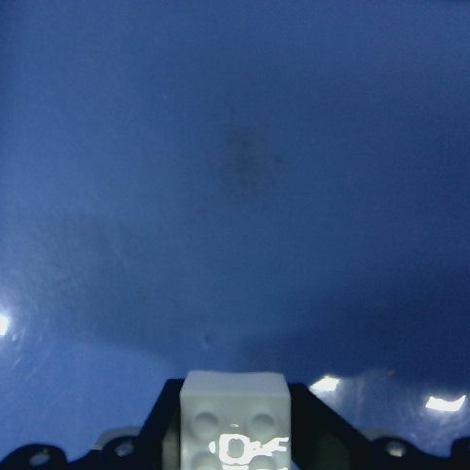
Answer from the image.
distance from fingertips to the block: 3.2 centimetres.
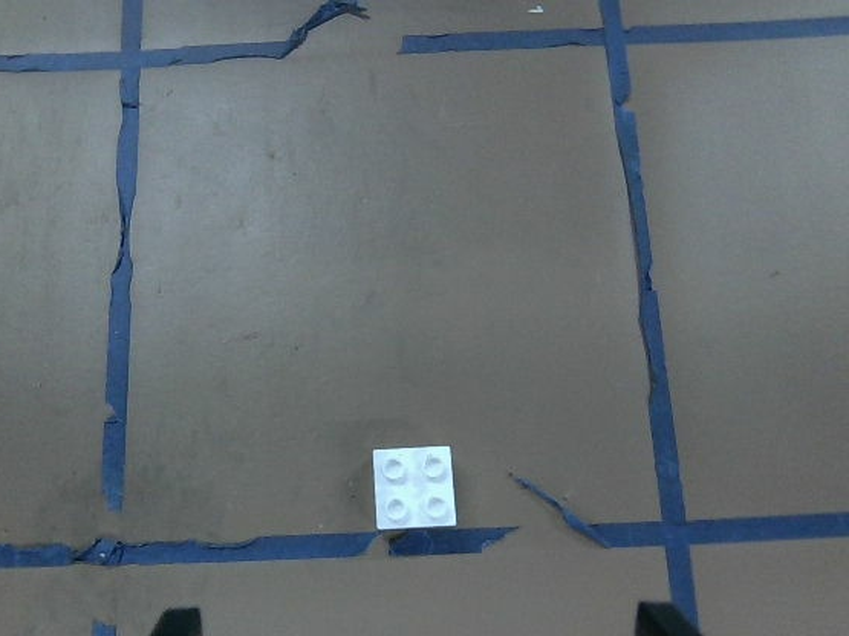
distance from fingertips to the block: 12.3 centimetres.
